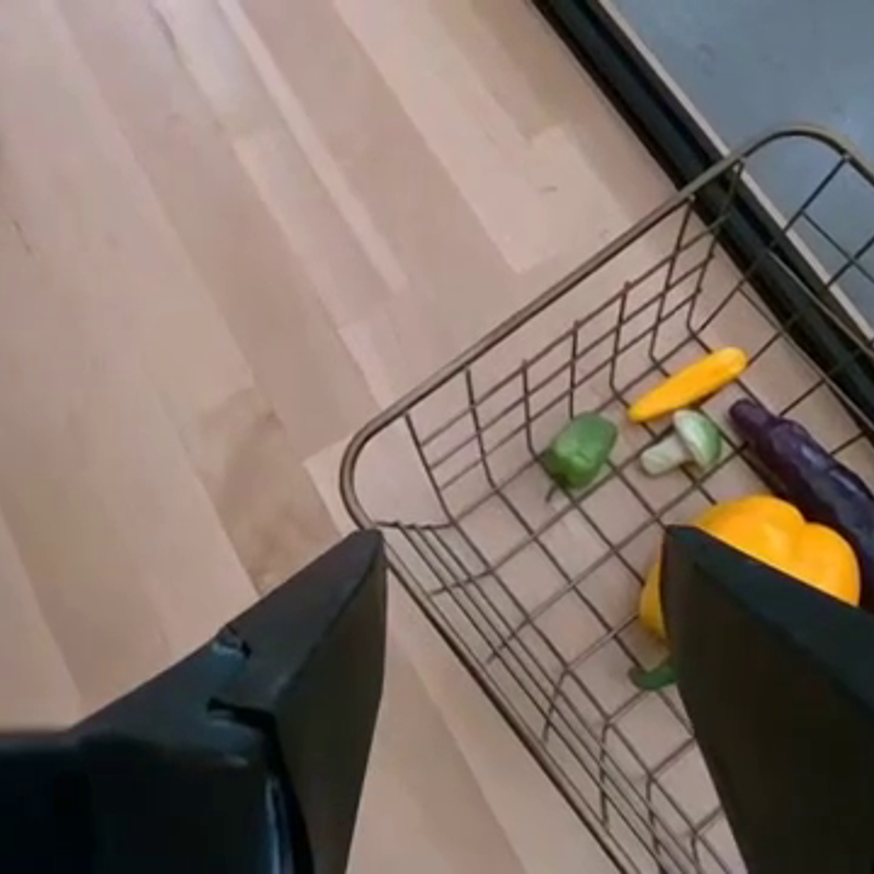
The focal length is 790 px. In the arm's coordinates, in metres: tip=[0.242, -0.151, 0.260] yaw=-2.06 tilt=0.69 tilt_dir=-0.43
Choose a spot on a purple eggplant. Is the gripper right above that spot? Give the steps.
Purple eggplant: pixel (870, 557)
Going straight down, the gripper lands at: (490, 658)
Error right in the image ≈ 0.158 m
Error up in the image ≈ 0.042 m
Image right, in the arm's axes = (cos(yaw), sin(yaw)) = (cos(-2.06), sin(-2.06)) = (-0.470, -0.883)
Image up, in the arm's axes = (-sin(yaw), cos(yaw)) = (0.883, -0.470)
Move = error right × image right + error up × image up = 0.158 × (-0.470, -0.883) + 0.042 × (0.883, -0.470) = (-0.037, -0.159) m
Target = tip + move = (0.242, -0.151) + (-0.037, -0.159) = (0.205, -0.310) m
Length of the move = √((-0.037)² + (-0.159)²) = 0.163 m
Lined up (within 0.02 m)? 0.163 ≥ 0.02, so no
